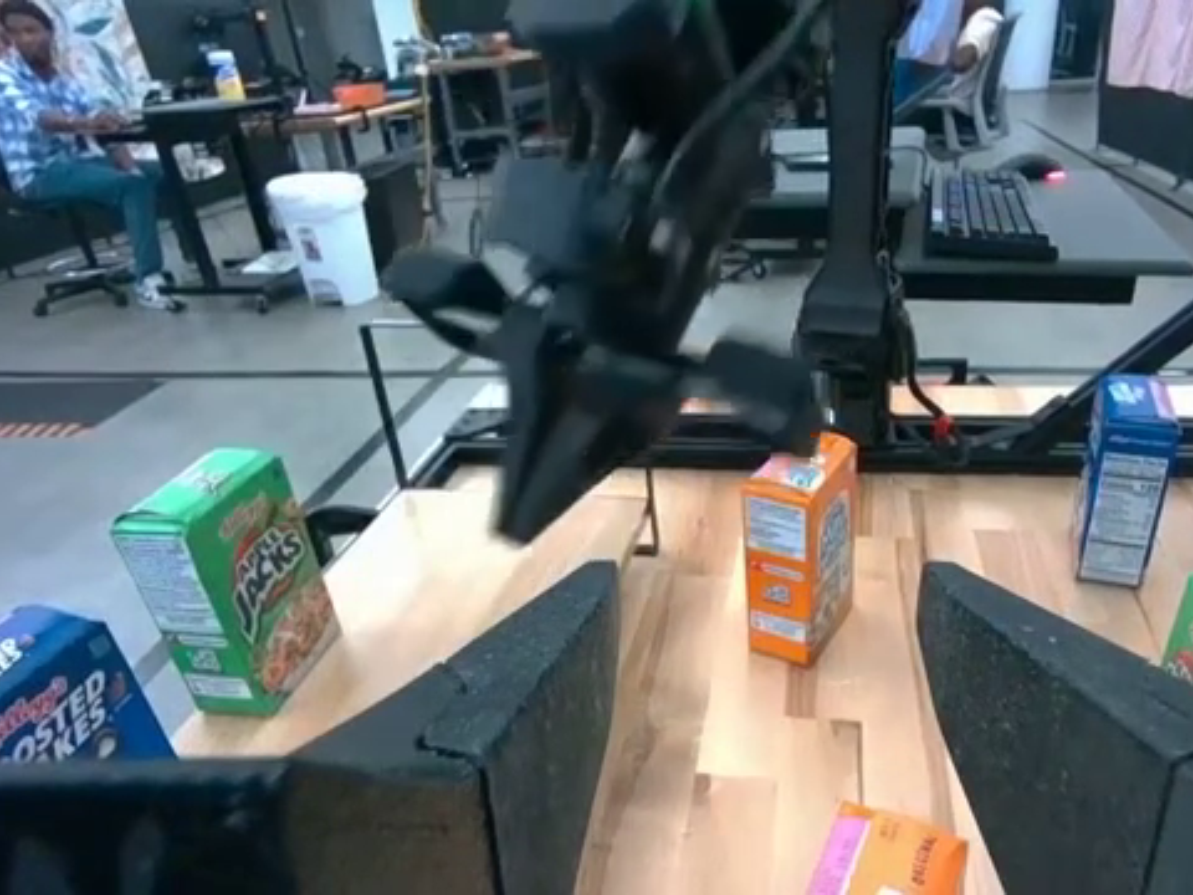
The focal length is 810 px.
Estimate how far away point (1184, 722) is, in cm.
6.3
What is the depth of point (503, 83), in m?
5.365
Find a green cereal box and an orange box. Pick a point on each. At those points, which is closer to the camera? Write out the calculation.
Green cereal box: at (212, 538), depth ≈ 37.8 cm
Orange box: at (893, 853), depth ≈ 27.6 cm
Comparison: 27.6 < 37.8
Closer: orange box
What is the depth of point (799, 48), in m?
0.333
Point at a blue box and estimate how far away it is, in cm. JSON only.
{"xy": [31, 697], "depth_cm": 28.0}
